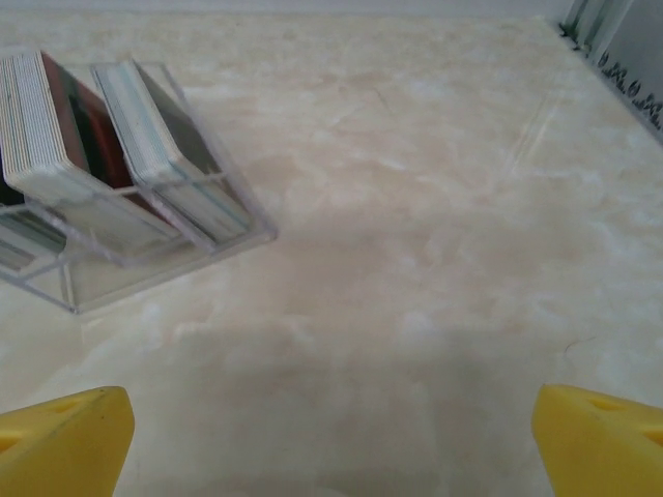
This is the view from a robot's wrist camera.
**Question:** Give me the depth of the spot at pixel x=67, y=55.
**Answer:** Approximately 30.9 centimetres.

**Question:** Give the 3D distance separating the spot at pixel x=437, y=29 and the spot at pixel x=118, y=83.
**Answer:** About 29.1 centimetres apart.

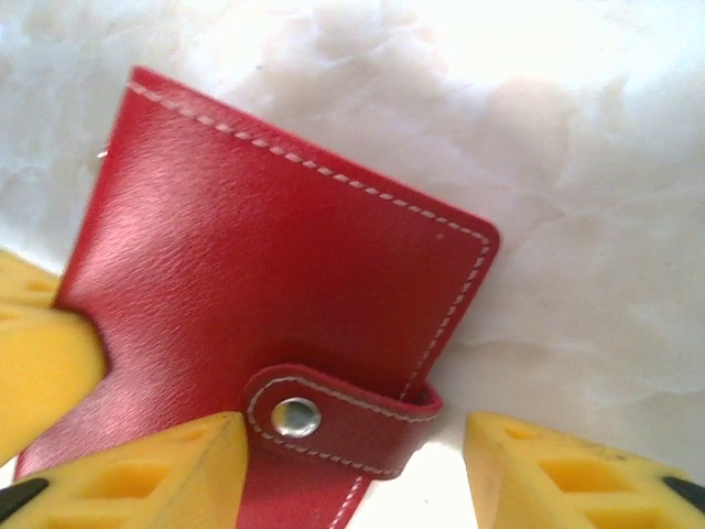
**Question:** Give me the depth of the spot at pixel x=400, y=393.
**Answer:** Approximately 9.1 centimetres.

**Question:** Give the 3D distance separating the spot at pixel x=20, y=27 and the spot at pixel x=400, y=393.
**Answer:** About 23.1 centimetres apart.

